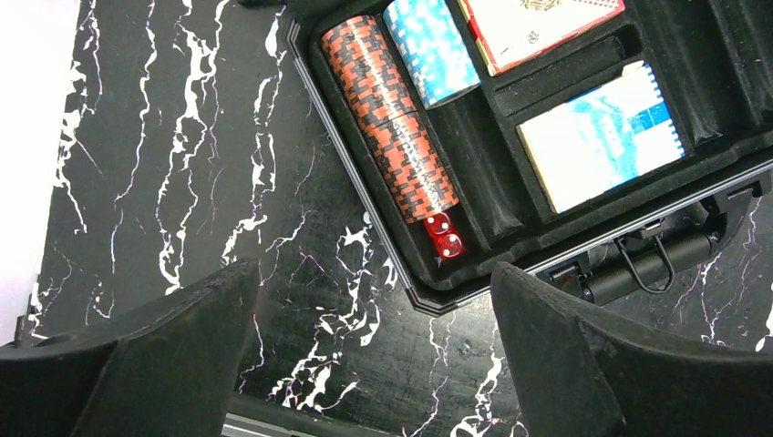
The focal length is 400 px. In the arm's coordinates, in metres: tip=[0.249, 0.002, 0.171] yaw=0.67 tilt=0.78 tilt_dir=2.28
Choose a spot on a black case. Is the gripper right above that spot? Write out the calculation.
Black case: at (701, 40)
Where the gripper would land: (381, 234)
Error right in the picture ≈ 0.213 m
Error up in the picture ≈ 0.129 m
Picture right, in the arm's axes = (cos(yaw), sin(yaw)) = (cos(0.67), sin(0.67)) = (0.784, 0.621)
Picture up, in the arm's axes = (-sin(yaw), cos(yaw)) = (-0.621, 0.784)
Move = error right × picture right + error up × picture up = 0.213 × (0.784, 0.621) + 0.129 × (-0.621, 0.784) = (0.087, 0.233) m
Goal = tip + move = (0.249, 0.002) + (0.087, 0.233) = (0.336, 0.235) m
Distance to move = √(0.087² + 0.233²) = 0.249 m
Lined up (within 0.02 m)? 0.249 ≥ 0.02, so no
